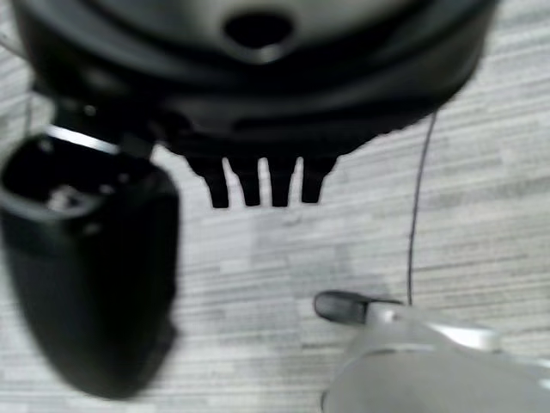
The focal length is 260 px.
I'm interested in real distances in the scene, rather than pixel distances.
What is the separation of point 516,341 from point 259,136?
71.7 cm

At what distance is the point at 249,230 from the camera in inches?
26.01

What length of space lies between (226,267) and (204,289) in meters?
0.087

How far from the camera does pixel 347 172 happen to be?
24.94 inches

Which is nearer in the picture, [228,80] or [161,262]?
[228,80]

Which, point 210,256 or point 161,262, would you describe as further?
point 210,256

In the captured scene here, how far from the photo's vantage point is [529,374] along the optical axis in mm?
155

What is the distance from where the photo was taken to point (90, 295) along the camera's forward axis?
120 mm

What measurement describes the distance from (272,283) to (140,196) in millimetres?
544

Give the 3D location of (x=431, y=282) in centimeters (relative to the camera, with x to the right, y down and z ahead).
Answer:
(34.8, 14.8, 56.6)

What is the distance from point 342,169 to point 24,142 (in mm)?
606

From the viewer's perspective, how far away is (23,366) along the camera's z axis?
88.6 cm

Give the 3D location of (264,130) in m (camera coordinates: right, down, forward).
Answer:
(-0.003, -0.025, 0.075)

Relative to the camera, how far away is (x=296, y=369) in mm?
593

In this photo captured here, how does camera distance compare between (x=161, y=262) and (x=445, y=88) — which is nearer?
(x=445, y=88)

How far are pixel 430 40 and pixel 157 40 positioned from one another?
0.062m

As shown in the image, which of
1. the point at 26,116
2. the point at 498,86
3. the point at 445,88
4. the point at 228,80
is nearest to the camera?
the point at 228,80

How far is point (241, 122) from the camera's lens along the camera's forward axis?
73 mm

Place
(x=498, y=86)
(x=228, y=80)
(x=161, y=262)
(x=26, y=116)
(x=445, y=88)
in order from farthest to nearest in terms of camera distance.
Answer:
1. (x=26, y=116)
2. (x=498, y=86)
3. (x=161, y=262)
4. (x=445, y=88)
5. (x=228, y=80)

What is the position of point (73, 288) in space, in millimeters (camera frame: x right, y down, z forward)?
(-90, 33, 116)

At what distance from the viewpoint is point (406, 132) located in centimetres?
61.1

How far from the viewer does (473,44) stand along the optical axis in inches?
2.67

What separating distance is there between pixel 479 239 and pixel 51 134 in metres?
0.701
